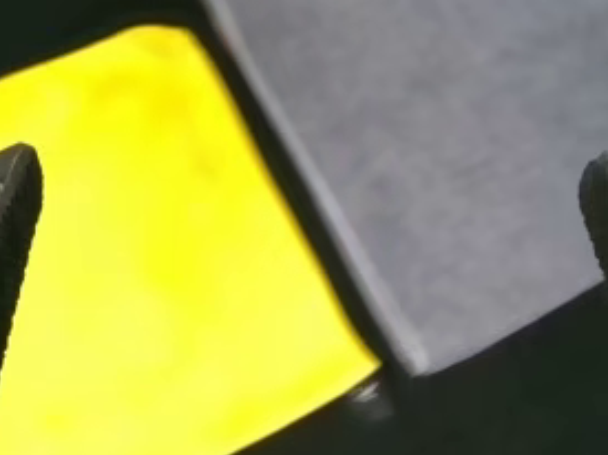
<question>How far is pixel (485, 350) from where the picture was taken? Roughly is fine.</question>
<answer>46 centimetres.</answer>
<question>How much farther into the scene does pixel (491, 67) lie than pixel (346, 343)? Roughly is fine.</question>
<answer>9 centimetres.</answer>
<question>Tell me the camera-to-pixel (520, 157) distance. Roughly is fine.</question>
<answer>50 centimetres.</answer>
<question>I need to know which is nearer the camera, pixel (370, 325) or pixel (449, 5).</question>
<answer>Pixel (370, 325).</answer>
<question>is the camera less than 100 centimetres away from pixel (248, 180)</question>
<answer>Yes.</answer>
